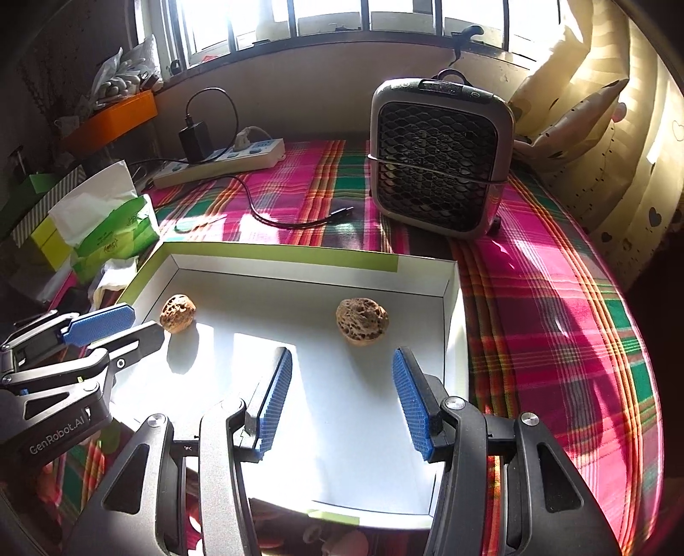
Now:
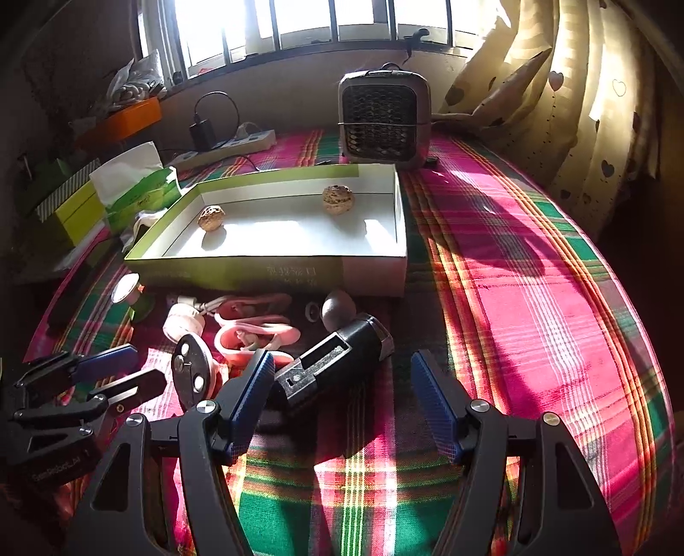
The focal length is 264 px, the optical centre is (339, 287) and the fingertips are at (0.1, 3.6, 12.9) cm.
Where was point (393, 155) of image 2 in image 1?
[447, 220]
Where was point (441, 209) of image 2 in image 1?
[506, 333]
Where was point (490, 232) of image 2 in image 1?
[560, 381]
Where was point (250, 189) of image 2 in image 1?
[237, 262]
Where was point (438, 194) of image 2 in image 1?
[503, 296]
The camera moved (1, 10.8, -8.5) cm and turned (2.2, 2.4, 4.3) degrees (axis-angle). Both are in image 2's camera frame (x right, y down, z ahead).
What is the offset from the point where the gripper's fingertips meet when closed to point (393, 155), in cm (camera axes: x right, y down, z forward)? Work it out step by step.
In image 1: (447, 220)
Lens distortion: too large to triangulate
Estimated depth: about 29.1 cm
Right of the camera: about 6.7 cm
Down from the camera: about -16.3 cm
From the fingertips = (right, down, depth) - fingertips = (6.7, -16.3, 29.1) - (0.1, 3.6, 12.9) = (6.6, -19.9, 16.2) cm
Between the fingers? no
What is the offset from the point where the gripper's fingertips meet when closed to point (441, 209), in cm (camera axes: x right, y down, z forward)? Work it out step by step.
In image 1: (506, 333)
Lens distortion: too large to triangulate
Estimated depth: about 24.5 cm
Right of the camera: about 10.3 cm
Down from the camera: about -7.9 cm
From the fingertips = (right, down, depth) - fingertips = (10.3, -7.9, 24.5) - (0.1, 3.6, 12.9) = (10.2, -11.5, 11.6) cm
Between the fingers? no
